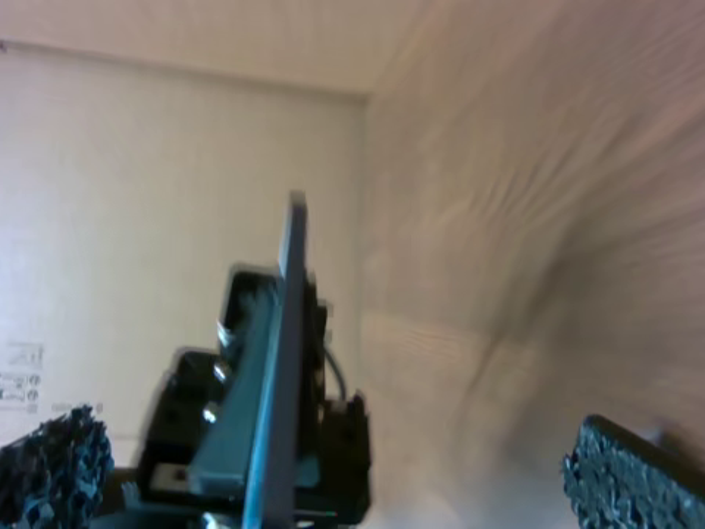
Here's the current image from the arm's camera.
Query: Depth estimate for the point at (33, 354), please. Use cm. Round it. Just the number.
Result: 74
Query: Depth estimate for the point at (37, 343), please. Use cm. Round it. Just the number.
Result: 74
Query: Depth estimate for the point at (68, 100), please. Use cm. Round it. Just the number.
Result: 75
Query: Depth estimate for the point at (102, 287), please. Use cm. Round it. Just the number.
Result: 76
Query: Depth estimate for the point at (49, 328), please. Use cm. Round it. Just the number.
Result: 74
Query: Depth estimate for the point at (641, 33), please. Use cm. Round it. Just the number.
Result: 23
